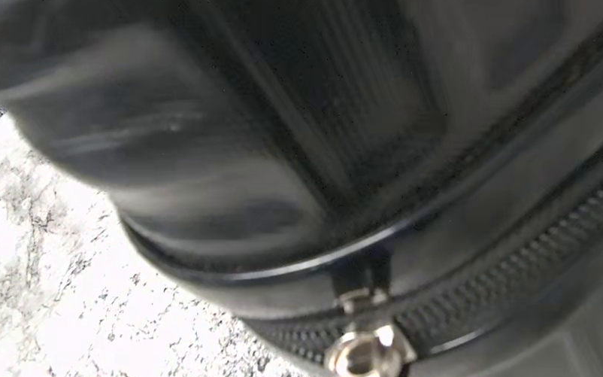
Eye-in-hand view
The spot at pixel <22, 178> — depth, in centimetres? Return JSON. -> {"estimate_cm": 53}
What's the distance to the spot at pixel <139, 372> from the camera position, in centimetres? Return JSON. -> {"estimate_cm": 29}
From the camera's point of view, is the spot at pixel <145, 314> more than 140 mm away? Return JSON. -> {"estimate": true}
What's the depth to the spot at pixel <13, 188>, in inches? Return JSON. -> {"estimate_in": 21}
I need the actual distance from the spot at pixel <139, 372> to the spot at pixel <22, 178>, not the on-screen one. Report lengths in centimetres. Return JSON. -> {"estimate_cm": 31}
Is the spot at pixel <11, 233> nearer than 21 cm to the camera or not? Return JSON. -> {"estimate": false}
